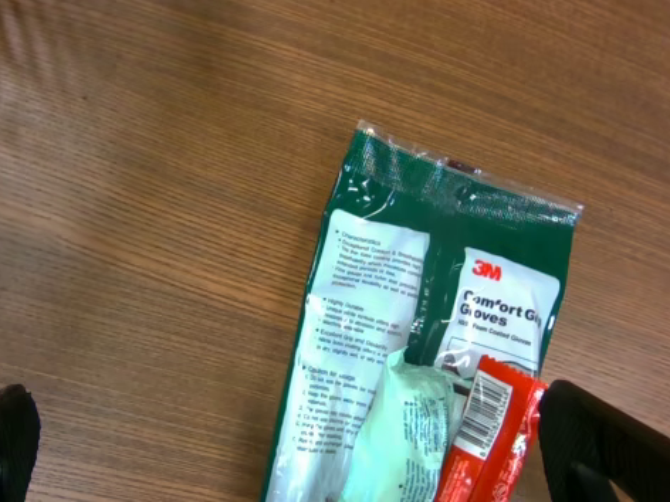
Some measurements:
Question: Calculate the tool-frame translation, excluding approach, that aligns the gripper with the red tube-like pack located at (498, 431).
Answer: right by 8.2 cm and down by 7.8 cm

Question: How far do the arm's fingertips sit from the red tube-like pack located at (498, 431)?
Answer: 13.0 cm

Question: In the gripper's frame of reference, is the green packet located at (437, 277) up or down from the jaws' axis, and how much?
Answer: down by 4.2 cm

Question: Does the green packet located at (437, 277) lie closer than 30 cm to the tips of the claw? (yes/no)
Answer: yes

